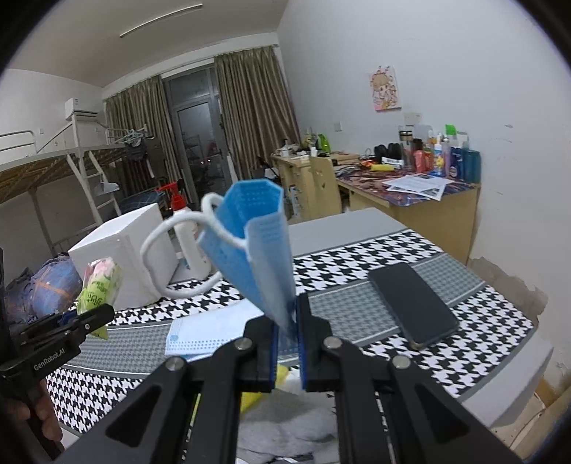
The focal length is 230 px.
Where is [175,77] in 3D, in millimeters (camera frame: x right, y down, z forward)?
(-1942, -2751, 2930)

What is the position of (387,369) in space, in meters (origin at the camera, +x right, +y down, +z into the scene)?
(0.036, 0.048, 0.062)

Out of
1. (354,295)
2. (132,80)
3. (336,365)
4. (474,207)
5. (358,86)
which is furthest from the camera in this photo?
(132,80)

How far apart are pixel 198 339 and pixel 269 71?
13.447ft

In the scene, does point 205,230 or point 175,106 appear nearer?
point 205,230

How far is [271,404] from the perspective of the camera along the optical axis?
166 millimetres

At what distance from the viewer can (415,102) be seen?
3.148 ft

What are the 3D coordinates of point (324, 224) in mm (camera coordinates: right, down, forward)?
(98, -19, 567)

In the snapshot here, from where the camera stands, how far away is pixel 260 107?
333.8 centimetres

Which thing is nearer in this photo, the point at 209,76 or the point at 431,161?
the point at 431,161

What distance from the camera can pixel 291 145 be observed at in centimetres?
298.3

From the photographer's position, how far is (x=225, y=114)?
3276 mm

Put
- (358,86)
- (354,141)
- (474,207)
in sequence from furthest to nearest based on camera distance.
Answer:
(354,141) > (358,86) > (474,207)

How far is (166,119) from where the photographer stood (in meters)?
3.06

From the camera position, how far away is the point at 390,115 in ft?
4.08

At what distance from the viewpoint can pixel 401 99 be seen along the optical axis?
107.0cm

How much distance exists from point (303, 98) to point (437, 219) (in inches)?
111.39

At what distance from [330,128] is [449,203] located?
6.193 feet

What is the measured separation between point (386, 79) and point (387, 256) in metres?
1.35

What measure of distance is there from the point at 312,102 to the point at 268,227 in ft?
9.82

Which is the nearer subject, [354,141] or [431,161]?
[431,161]

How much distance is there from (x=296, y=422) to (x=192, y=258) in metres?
0.34

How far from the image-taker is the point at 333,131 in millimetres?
2238
